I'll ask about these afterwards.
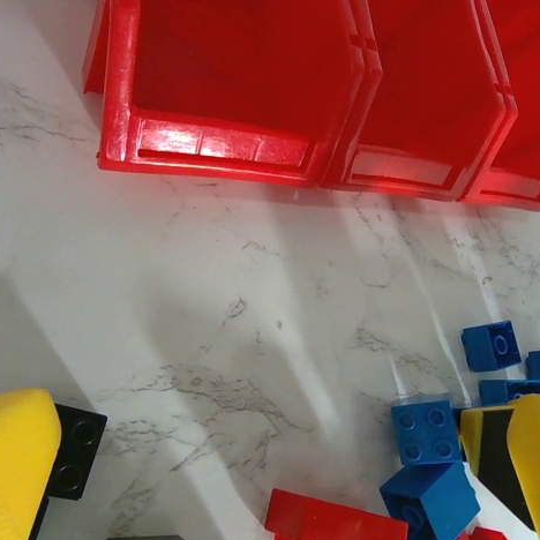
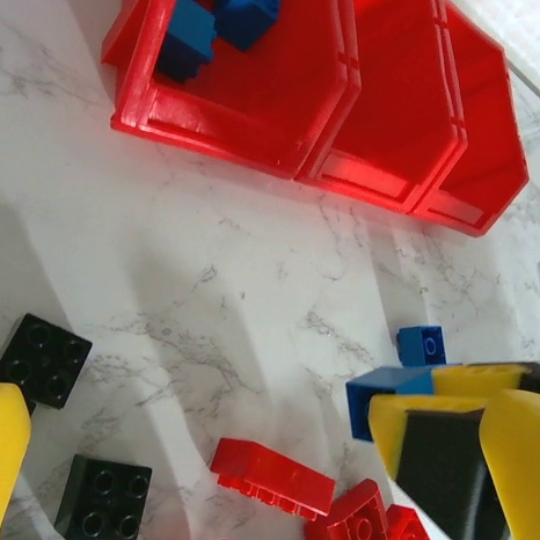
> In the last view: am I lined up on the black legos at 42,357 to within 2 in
No
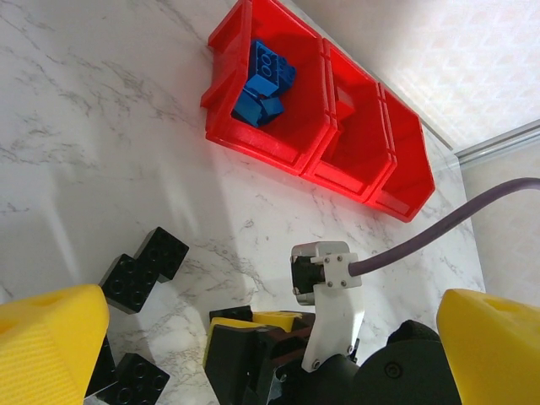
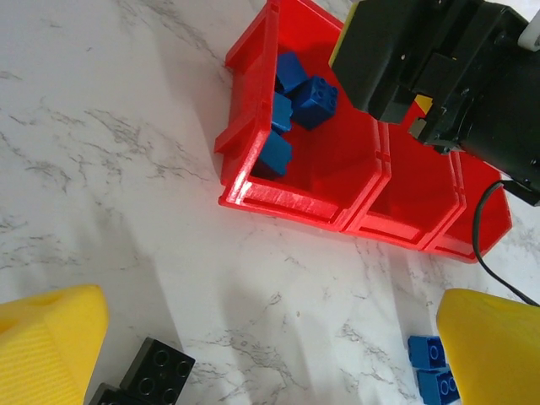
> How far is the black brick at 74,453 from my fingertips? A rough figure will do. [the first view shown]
4 in
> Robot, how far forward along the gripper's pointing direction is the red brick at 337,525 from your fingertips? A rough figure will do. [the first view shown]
2 in
